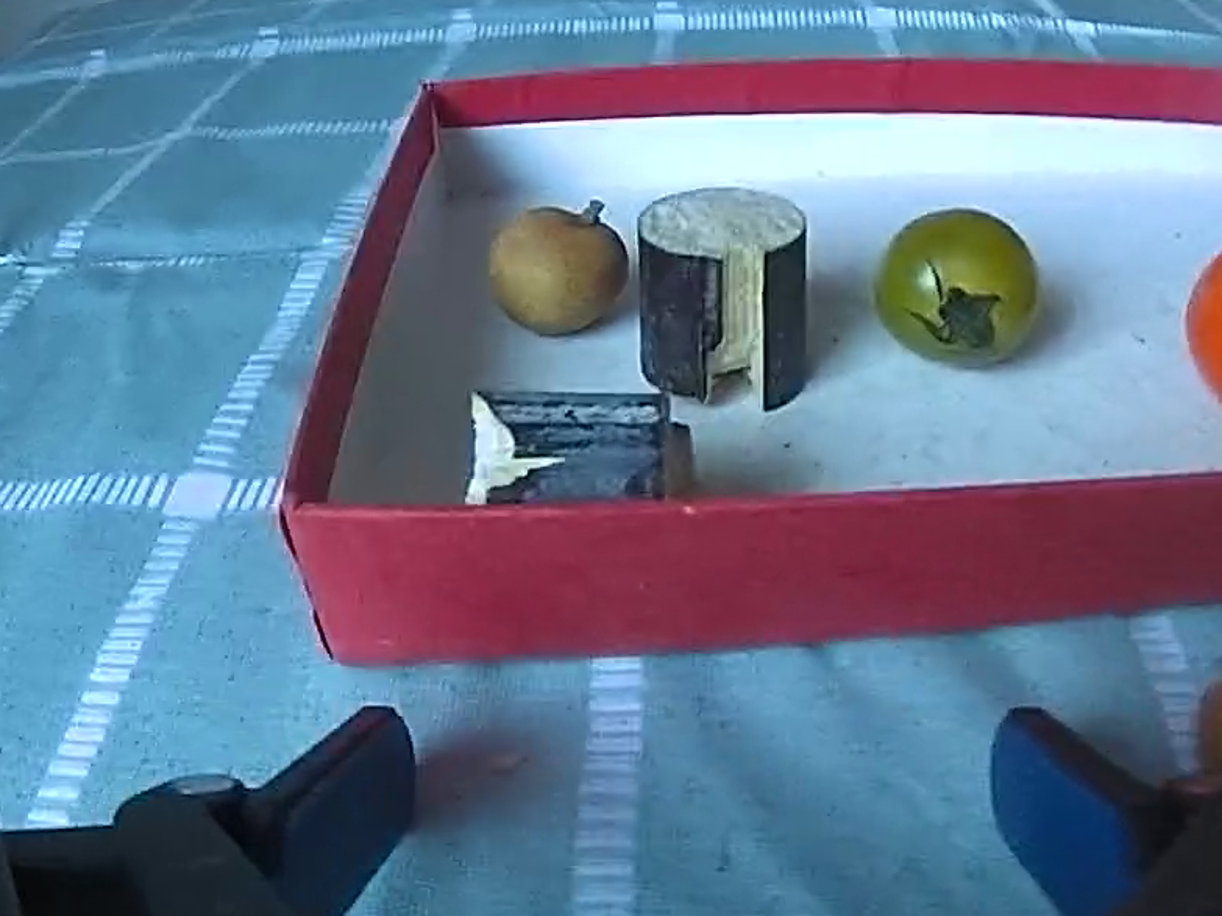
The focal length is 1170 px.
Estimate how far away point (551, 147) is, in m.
0.319
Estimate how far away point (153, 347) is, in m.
0.270
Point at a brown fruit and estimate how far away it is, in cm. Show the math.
Pixel: (553, 261)
Endpoints: (553, 208), (563, 334)
Apparent size = √((563 - 553)² + (334 - 208)²) = 126 px
Physical size ≈ 2.8 cm
Distance = focal length · physical size / apparent size = 1170 · 2.8 / 126 = 26.0 cm
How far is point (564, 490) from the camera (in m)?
0.169
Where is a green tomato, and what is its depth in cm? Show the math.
Pixel: (952, 289)
Endpoints: (874, 287), (1037, 287)
Apparent size = 1037 - 874 = 163 px
Physical size ≈ 3.4 cm
Distance = focal length · physical size / apparent size = 1170 · 3.4 / 163 = 24.4 cm
